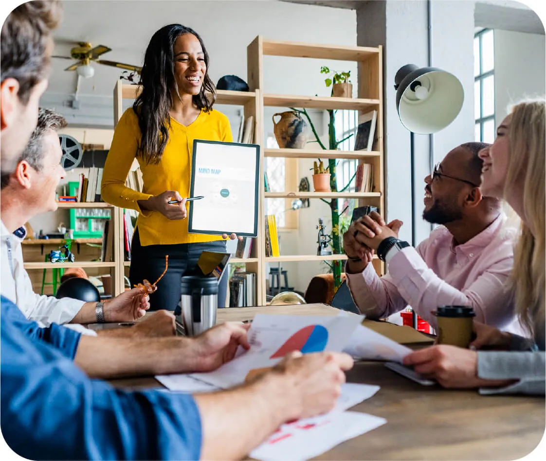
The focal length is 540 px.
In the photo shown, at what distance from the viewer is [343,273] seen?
4469 mm

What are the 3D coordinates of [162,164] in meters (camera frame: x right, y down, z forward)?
(-0.46, -0.27, 2.23)

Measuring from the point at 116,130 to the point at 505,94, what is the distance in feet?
14.3

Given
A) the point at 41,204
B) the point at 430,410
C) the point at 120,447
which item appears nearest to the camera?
the point at 120,447

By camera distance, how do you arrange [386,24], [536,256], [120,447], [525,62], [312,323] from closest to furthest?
[120,447] → [312,323] → [536,256] → [386,24] → [525,62]

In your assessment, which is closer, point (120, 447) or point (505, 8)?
point (120, 447)

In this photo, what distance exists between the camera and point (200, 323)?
1.18 meters

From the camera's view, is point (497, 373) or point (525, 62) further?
point (525, 62)

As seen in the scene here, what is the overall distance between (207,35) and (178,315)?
17.2ft

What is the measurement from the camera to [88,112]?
9312 millimetres

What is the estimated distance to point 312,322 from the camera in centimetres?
96

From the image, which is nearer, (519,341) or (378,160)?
(519,341)

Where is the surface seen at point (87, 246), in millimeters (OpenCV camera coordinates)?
(-2926, 246, 8492)

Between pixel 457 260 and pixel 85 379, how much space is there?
1.37 meters

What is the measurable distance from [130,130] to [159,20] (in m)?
3.92

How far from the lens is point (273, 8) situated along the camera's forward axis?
5262 millimetres

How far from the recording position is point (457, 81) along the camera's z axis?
83.4 inches

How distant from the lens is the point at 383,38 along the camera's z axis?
3881 millimetres

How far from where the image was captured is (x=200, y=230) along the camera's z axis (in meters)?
2.20

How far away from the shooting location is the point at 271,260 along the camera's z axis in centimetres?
385

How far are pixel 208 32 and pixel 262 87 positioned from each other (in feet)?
8.50

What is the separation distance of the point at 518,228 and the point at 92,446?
1100 mm

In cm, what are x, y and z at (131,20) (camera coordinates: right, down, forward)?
(-149, -221, 564)
